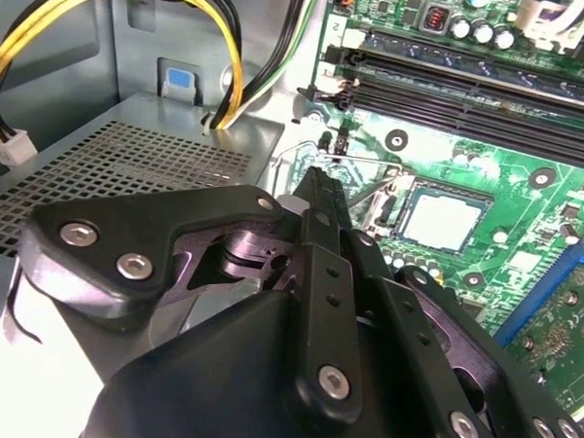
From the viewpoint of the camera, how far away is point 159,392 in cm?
5.6

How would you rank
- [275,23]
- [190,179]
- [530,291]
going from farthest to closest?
[530,291] → [275,23] → [190,179]

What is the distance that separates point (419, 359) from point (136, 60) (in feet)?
0.679

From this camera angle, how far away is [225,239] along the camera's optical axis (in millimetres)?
112

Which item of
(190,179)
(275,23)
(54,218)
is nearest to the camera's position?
(54,218)

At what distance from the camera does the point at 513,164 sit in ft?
0.628

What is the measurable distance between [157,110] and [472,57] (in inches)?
6.04

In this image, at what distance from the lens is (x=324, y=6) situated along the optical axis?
172mm

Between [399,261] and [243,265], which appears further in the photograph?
[399,261]

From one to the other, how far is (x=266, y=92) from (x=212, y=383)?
171 mm

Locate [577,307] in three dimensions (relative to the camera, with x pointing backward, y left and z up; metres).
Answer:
(-0.196, -0.147, -0.045)

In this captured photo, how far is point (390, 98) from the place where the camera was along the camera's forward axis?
18.2 cm

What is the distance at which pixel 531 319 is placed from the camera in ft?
0.755

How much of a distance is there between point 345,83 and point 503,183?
0.326 ft

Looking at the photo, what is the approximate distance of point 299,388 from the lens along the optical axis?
6.1 centimetres

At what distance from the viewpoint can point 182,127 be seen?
0.636 ft

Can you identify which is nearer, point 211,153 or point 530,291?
point 211,153

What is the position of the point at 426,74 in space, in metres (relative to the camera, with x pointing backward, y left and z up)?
(-0.170, -0.060, 0.064)

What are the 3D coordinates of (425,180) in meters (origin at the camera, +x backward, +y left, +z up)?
(-0.204, -0.071, 0.020)

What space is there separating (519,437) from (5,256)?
139mm

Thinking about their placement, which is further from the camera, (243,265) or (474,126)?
(474,126)

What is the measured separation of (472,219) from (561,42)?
0.310 feet

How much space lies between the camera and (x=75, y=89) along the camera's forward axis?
0.628ft
